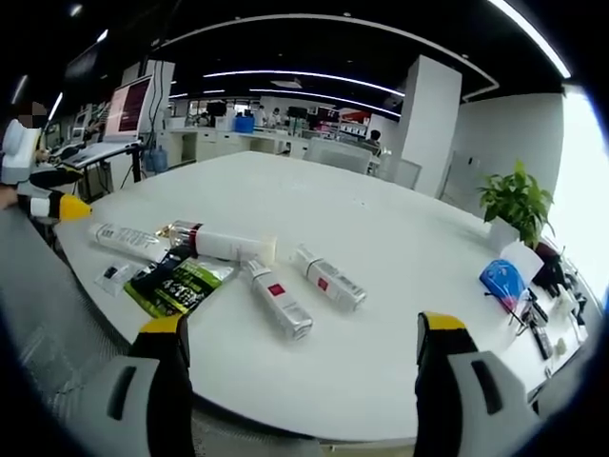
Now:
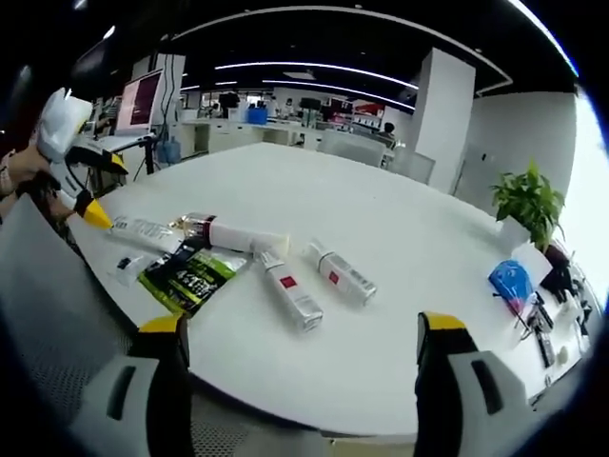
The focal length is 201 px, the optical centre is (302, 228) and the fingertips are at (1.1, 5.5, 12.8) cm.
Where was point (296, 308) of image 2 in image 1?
[285, 316]
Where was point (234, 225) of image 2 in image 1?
[221, 233]
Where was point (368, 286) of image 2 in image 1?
[358, 291]
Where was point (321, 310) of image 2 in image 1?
[310, 318]
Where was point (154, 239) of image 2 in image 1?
[140, 248]
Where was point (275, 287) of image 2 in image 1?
[263, 295]
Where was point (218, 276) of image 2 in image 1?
[205, 285]
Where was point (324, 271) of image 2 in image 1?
[313, 278]
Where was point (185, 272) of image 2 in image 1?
[171, 282]
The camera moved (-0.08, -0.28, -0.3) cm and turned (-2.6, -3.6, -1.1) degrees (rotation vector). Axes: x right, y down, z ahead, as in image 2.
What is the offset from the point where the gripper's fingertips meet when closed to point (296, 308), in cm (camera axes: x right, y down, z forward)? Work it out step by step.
Match in image 1: (285, 316)
Lens distortion: small
Without the rotation = (285, 316) rotated by (2.6, 3.6, 1.1) degrees = (296, 305)
Disparity in y = 305 - 308 = -3 px, too small to triangulate
Depth ≈ 18.7 cm
Right of the camera ≈ -0.6 cm
Down from the camera ≈ 8.0 cm
From the fingertips = (right, down, depth) - fingertips = (-0.6, 8.0, 18.7) - (1.1, 5.5, 12.8) = (-1.7, 2.5, 5.9) cm
Between the fingers? no
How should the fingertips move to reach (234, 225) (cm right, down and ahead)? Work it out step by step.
Match in image 1: (221, 233)
Lens distortion: small
Without the rotation = (221, 233) rotated by (2.6, 3.6, 1.1) degrees = (235, 222)
Disparity in y = 222 - 225 = -3 px, too small to triangulate
Depth ≈ 27.5 cm
Right of the camera ≈ -9.7 cm
Down from the camera ≈ -0.3 cm
From the fingertips = (right, down, depth) - fingertips = (-9.7, -0.3, 27.5) - (1.1, 5.5, 12.8) = (-10.8, -5.8, 14.7) cm
Between the fingers? no
